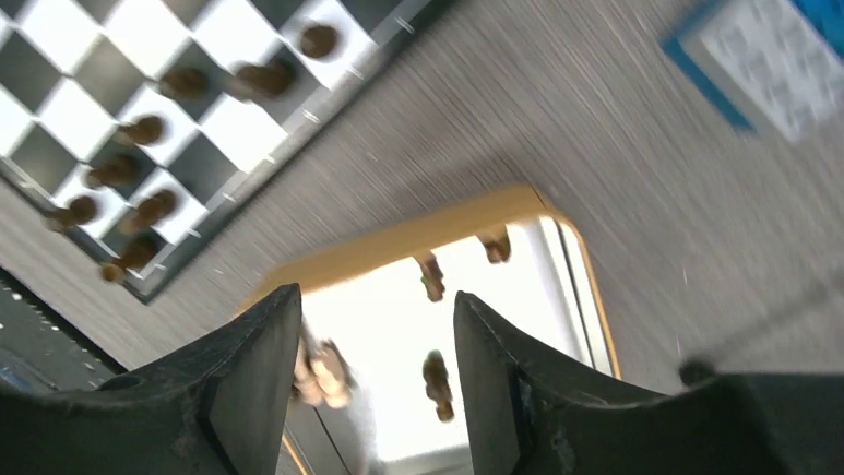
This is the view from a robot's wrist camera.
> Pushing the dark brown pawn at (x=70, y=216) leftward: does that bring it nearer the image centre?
No
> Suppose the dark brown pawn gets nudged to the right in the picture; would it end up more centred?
Yes
